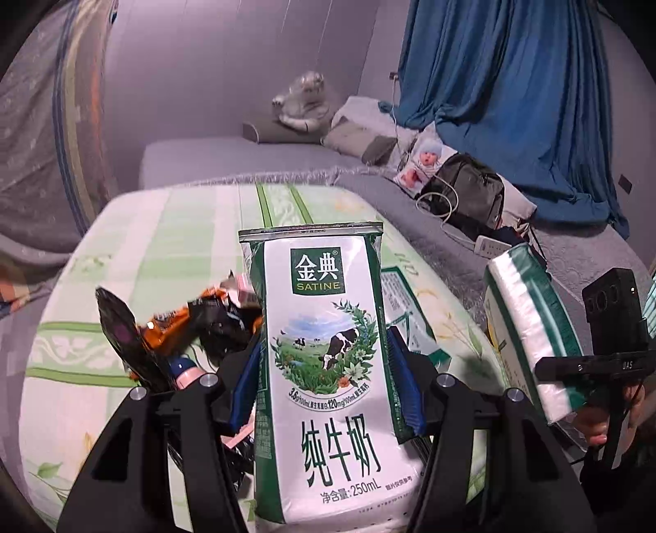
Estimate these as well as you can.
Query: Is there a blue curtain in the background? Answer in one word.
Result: Yes
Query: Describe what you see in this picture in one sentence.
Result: A black gripper with blue pads holds a green and white milk package over a cloth-covered table with other packages on it, with a grey sofa and a curtain behind and another hand-held gripper at the right.
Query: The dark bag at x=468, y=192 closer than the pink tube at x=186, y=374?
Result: No.
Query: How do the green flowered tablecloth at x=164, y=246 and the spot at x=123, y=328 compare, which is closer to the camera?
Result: The spot at x=123, y=328.
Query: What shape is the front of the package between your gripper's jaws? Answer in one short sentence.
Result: It is an upright rectangle.
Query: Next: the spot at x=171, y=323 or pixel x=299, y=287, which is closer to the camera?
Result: Pixel x=299, y=287.
